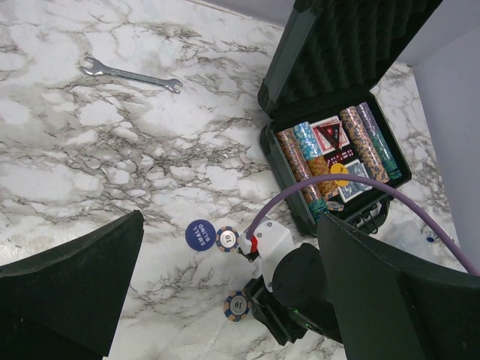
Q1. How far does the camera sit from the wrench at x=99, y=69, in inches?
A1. 17.3 inches

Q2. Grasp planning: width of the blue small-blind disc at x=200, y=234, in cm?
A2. 4.7 centimetres

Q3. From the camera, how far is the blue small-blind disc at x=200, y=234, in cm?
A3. 44.6 centimetres

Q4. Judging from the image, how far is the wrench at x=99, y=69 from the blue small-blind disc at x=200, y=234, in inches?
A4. 11.5 inches

